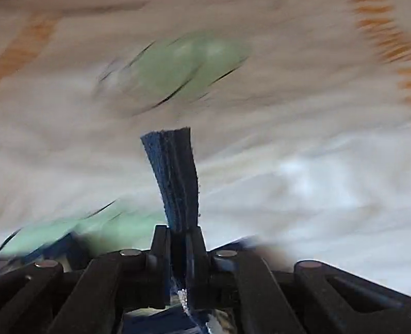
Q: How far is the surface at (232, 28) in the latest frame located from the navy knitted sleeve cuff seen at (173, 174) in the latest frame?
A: Just about 27.8 inches.
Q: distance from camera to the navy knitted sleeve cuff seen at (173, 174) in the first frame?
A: Somewhere near 4.8 inches.
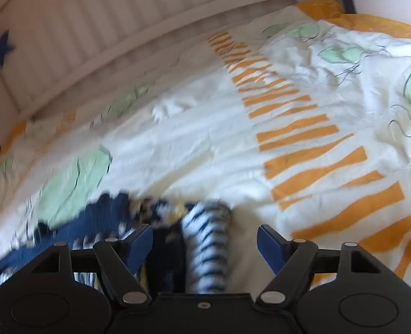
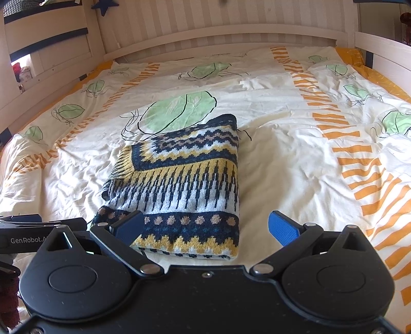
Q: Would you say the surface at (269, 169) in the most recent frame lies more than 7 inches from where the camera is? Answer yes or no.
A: Yes
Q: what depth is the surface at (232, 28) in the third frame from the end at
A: It's 30.1 inches away.
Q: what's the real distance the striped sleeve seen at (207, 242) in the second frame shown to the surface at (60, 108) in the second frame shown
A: Estimated: 55.0 inches.
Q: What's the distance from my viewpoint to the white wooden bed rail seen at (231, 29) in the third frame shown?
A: 39.2 inches.
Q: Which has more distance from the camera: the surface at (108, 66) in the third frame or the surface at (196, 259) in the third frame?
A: That would be the surface at (108, 66) in the third frame.
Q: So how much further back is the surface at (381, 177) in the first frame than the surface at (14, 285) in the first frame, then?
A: by 11.9 inches
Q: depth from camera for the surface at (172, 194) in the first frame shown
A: Around 4.8 inches.
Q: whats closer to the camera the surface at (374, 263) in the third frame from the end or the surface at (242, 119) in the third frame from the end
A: Closer: the surface at (374, 263) in the third frame from the end
